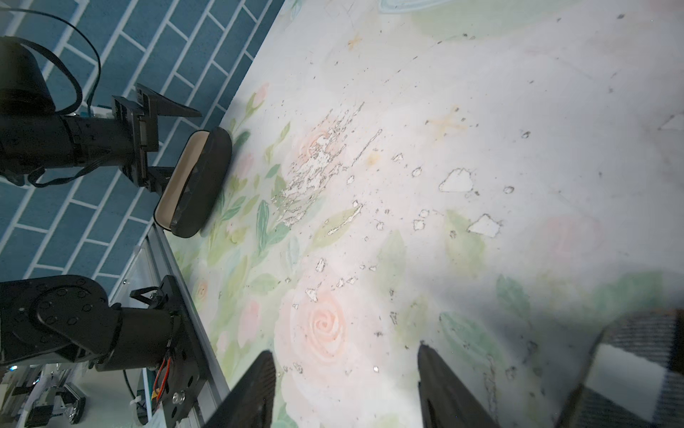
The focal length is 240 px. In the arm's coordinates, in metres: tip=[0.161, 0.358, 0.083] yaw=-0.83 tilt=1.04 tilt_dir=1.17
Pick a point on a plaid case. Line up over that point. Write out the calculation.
Plaid case: pixel (623, 381)
Going straight down, the gripper lands at: (412, 350)
Error right in the image: about 0.090 m
Error up in the image: about -0.008 m
Image right, in the arm's axes = (cos(yaw), sin(yaw)) = (cos(-0.83), sin(-0.83)) = (0.675, -0.738)
Image up, in the arm's axes = (-sin(yaw), cos(yaw)) = (0.738, 0.675)
Move = error right * image right + error up * image up = 0.090 * (0.675, -0.738) + (-0.008) * (0.738, 0.675) = (0.055, -0.072) m
Target = tip + move = (0.161, 0.358) + (0.055, -0.072) = (0.216, 0.286) m
Length of the move = sqrt(0.055^2 + (-0.072)^2) = 0.091 m
Lined up already (within 0.02 m)? 0.091 >= 0.02, so no
